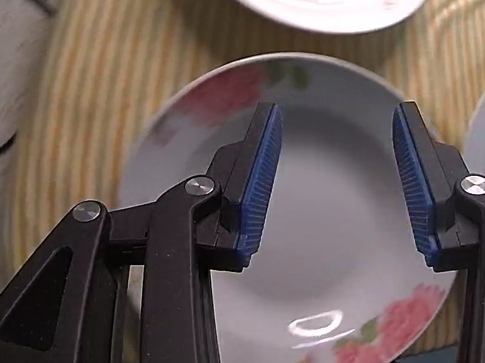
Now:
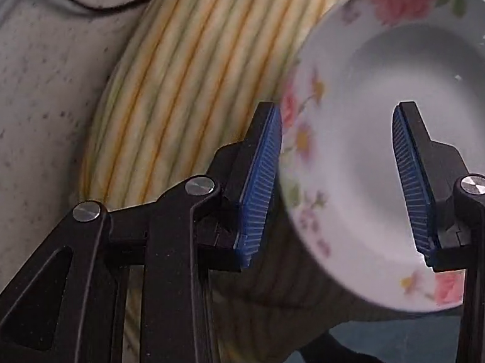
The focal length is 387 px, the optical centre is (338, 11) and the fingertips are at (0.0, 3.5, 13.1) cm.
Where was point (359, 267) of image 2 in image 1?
out of view
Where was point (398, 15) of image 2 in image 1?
[224, 112]
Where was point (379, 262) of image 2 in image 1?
[271, 352]
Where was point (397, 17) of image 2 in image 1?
[224, 115]
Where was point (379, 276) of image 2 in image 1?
out of view
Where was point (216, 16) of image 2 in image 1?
[61, 151]
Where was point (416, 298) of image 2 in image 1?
out of view
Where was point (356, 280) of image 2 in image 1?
out of view
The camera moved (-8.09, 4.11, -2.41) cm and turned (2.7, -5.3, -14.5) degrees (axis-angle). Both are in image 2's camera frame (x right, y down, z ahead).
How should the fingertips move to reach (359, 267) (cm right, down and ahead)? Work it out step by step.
Match in image 1: out of view, so can't triangulate
Depth by eye ≈ 14.0 cm
Right of the camera ≈ 0.9 cm
Down from the camera ≈ 11.0 cm
From the fingertips = (right, down, depth) - fingertips = (0.9, 11.0, 14.0) - (0.0, 3.5, 13.1) = (0.9, 7.5, 0.9) cm
Between the fingers? no
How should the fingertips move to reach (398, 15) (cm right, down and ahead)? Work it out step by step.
Match in image 1: (224, 112)
Lens distortion: small
Corrected for the turn = (224, 112) rotated by (-2.7, 5.3, 14.5) degrees = (237, 102)
Disparity in x = 237 - 398 = -161 px
Pixels from centre = 237 - 338 = -101 px
Depth = (focal length * move right - pixels from centre * move ahead) / disparity = (387 * (-8.09) - (-101) * (-2.41)) / (-161) = (-3130.83 - 243.41) / (-161) = -3374.24 / (-161) = 21.0 cm
Right of the camera = (x - centre x) * depth / focal length = (398 - 338) * 21.0 / 387 = 3.3 cm
Down from the camera = (y - centre y) * depth / focal length = (15 - 11) * 21.0 / 387 = 0.2 cm
From the fingertips = (right, down, depth) - fingertips = (3.3, 0.2, 21.0) - (0.0, 3.5, 13.1) = (3.3, -3.3, 7.9) cm
Between the fingers? no
